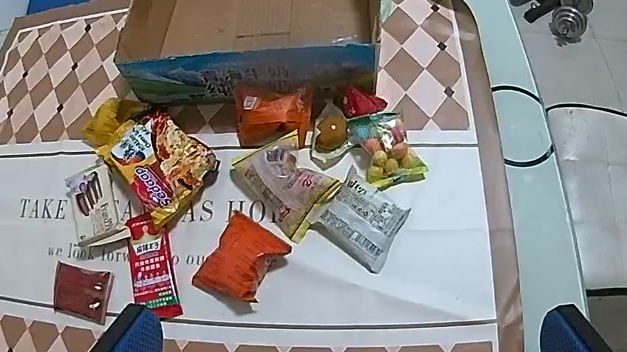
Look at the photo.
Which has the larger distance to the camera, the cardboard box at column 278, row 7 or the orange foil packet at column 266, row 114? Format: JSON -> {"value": "cardboard box"}
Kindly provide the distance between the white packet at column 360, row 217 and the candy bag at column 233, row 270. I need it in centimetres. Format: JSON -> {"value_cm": 15.9}
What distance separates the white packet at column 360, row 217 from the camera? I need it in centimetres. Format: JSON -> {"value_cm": 53.3}
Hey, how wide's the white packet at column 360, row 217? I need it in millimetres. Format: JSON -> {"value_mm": 87}
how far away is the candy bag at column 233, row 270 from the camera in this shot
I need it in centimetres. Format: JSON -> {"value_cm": 49.1}
